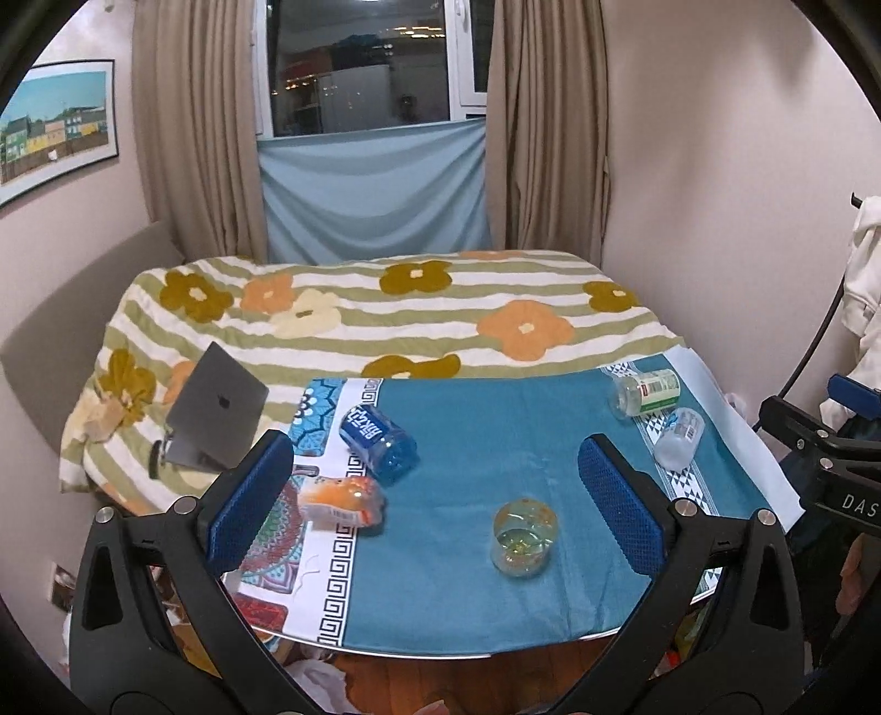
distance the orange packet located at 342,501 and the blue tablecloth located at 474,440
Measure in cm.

around 19.3 cm

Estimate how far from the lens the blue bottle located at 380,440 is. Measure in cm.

around 36.7 cm

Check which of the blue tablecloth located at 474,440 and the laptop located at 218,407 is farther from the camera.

the laptop

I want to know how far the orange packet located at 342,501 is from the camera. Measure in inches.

around 12.1 in

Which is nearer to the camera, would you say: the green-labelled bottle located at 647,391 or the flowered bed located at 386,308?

the green-labelled bottle

